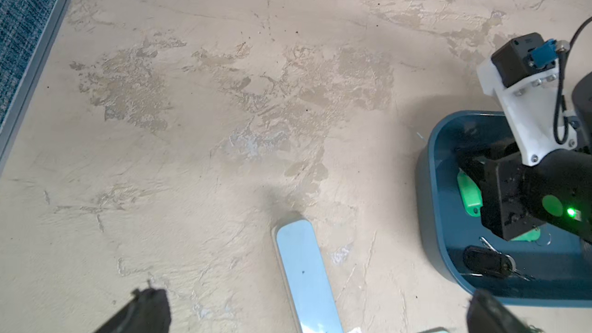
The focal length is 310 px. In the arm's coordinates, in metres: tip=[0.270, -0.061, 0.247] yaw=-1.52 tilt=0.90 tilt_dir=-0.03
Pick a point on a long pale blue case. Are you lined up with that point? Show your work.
Long pale blue case: pixel (316, 315)
Spot straight below the gripper: (298, 288)
Gap right in the picture: about 0.015 m
Gap up in the picture: about -0.018 m
Picture right, in the arm's axes = (cos(yaw), sin(yaw)) = (cos(-1.52), sin(-1.52)) = (0.051, -0.999)
Picture up, in the arm's axes = (-sin(yaw), cos(yaw)) = (0.999, 0.051)
Move = gap right * picture right + gap up * picture up = 0.015 * (0.051, -0.999) + (-0.018) * (0.999, 0.051) = (-0.017, -0.016) m
New position = tip + move = (0.270, -0.061) + (-0.017, -0.016) = (0.253, -0.077) m
Length of the move = sqrt((-0.017)^2 + (-0.016)^2) = 0.023 m
Lined up (within 0.02 m)? 0.023 >= 0.02, so no
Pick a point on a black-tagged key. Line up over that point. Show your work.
Black-tagged key: pixel (489, 260)
Spot straight below the gripper: (298, 288)
Gap right in the picture: about 0.200 m
Gap up in the picture: about 0.022 m
Picture right, in the arm's axes = (cos(yaw), sin(yaw)) = (cos(-1.52), sin(-1.52)) = (0.051, -0.999)
Picture up, in the arm's axes = (-sin(yaw), cos(yaw)) = (0.999, 0.051)
Move = gap right * picture right + gap up * picture up = 0.200 * (0.051, -0.999) + 0.022 * (0.999, 0.051) = (0.032, -0.199) m
New position = tip + move = (0.270, -0.061) + (0.032, -0.199) = (0.302, -0.260) m
Length of the move = sqrt(0.032^2 + (-0.199)^2) = 0.202 m
Lined up before moving (within 0.02 m)? 0.202 >= 0.02, so no
